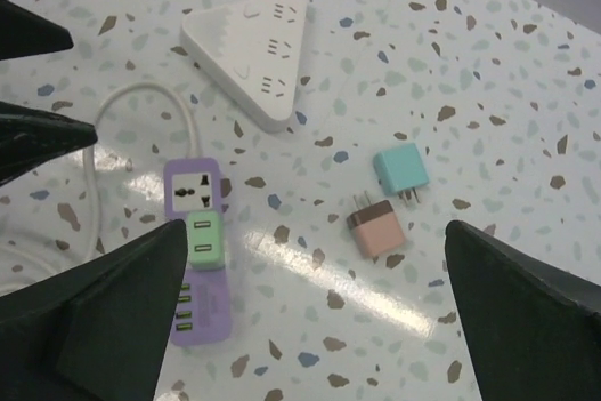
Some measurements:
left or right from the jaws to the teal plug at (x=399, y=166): Right
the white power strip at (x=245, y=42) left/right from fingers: Left: 0.069 m
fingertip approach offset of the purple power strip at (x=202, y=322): 0.061 m
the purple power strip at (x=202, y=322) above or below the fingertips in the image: Below
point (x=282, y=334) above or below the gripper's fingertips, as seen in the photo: Below
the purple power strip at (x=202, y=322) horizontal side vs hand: Left
